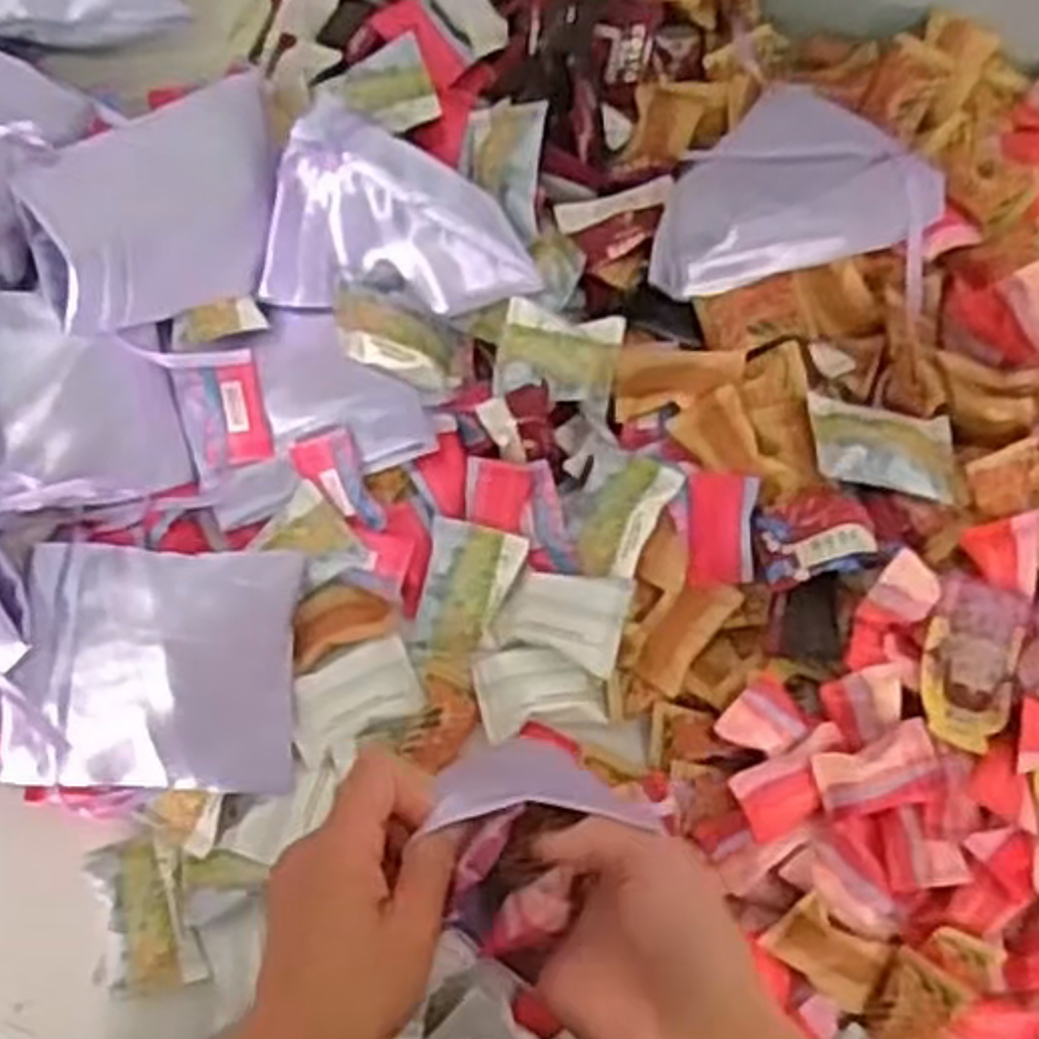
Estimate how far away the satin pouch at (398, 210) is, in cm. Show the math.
Opposite edges: (258, 282), (541, 282)
Physical span ≈ 14.3 cm
Span in pixels = 541 − 258 = 283 px
Focal length ≈ 1300 px
Depth = focal length × physical span ÷ span in pixels = 1300 × 14.3 ÷ 283 = 65.7 cm
